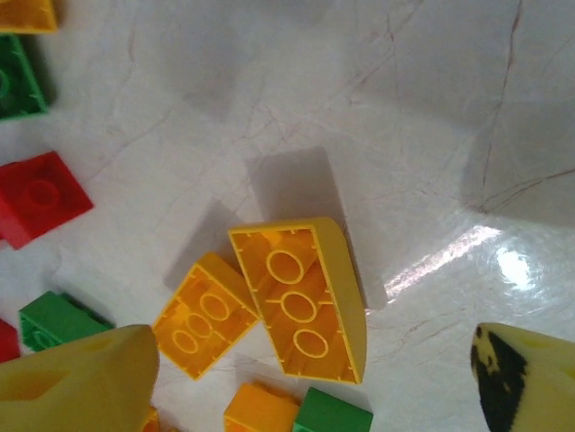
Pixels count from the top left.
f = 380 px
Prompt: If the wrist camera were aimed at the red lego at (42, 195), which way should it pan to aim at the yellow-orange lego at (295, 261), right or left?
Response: right

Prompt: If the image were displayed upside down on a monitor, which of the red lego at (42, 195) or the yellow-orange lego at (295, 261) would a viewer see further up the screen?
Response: the yellow-orange lego

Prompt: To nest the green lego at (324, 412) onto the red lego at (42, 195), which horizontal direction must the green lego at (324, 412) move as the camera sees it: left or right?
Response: left

